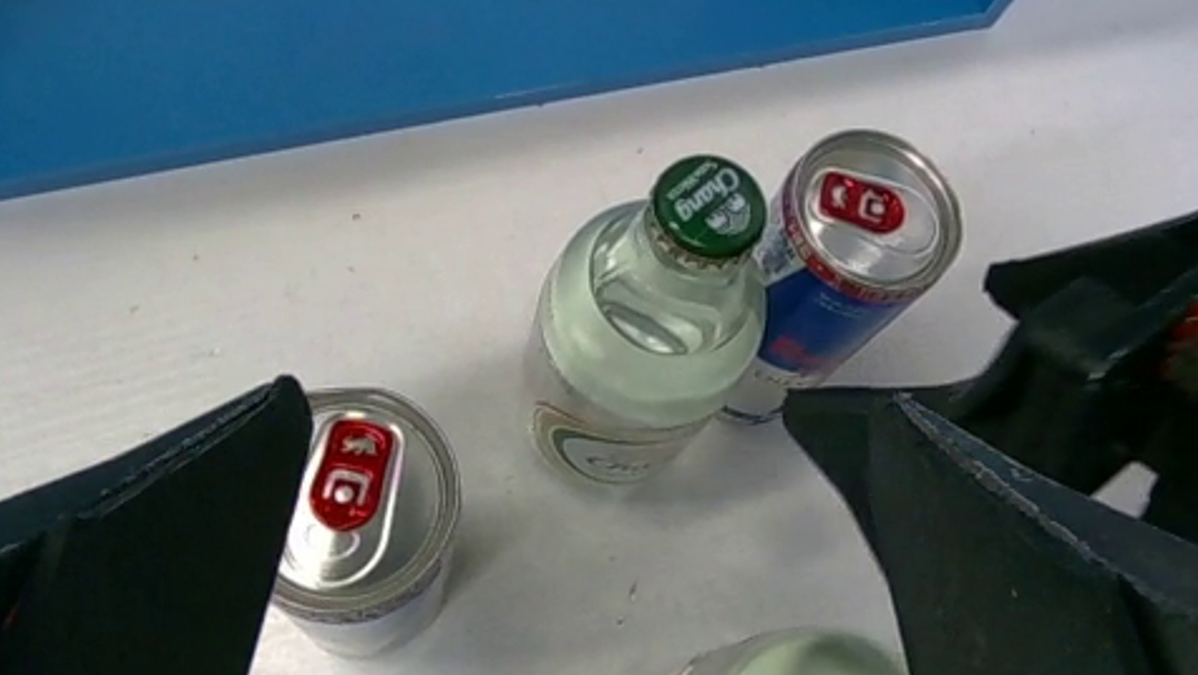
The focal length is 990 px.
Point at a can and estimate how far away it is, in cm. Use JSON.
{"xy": [366, 560], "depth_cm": 21.5}
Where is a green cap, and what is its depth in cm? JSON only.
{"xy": [708, 202], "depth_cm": 22.7}
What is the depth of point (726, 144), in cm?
43.9
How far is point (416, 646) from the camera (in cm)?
33.2
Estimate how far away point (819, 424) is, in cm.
25.6
